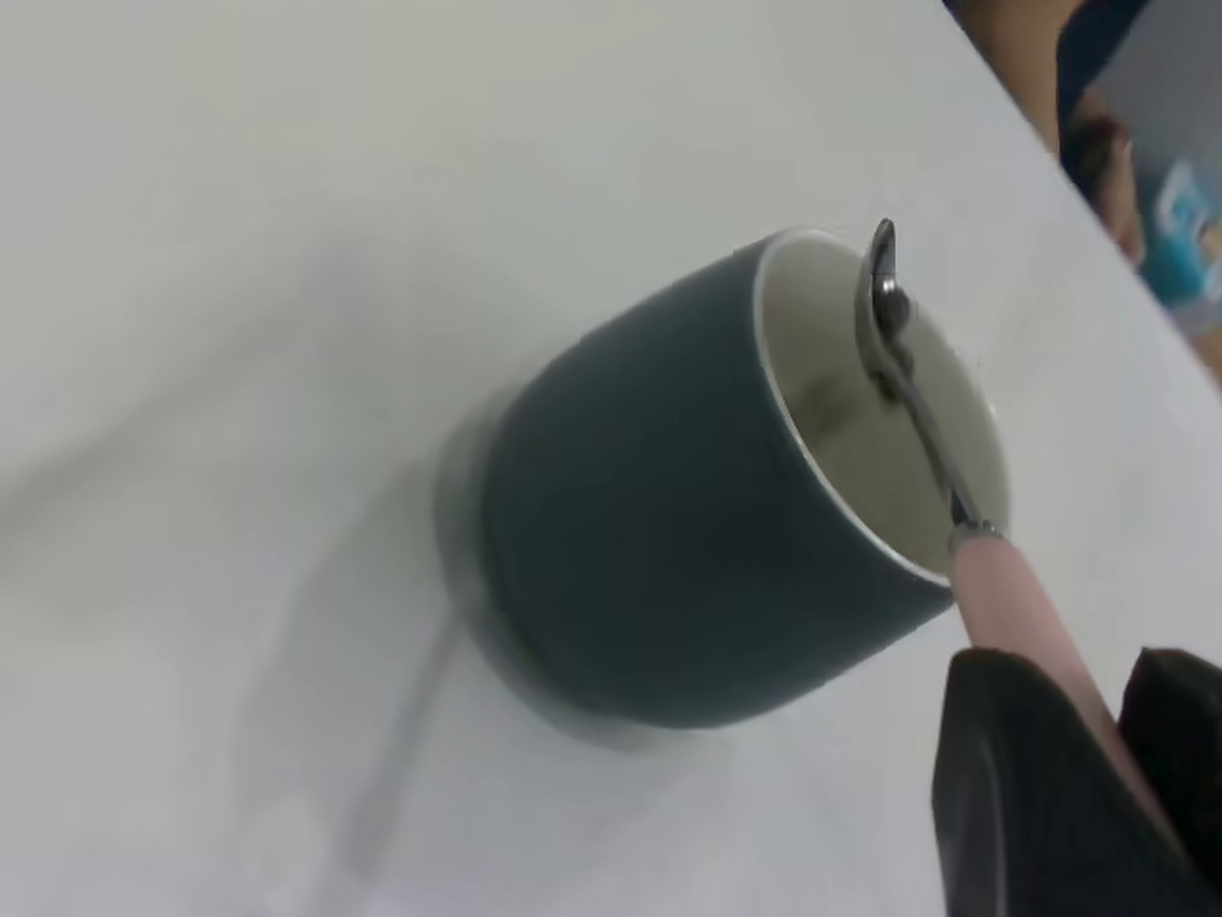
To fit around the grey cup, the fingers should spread 10 centimetres.
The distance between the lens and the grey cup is 22 centimetres.
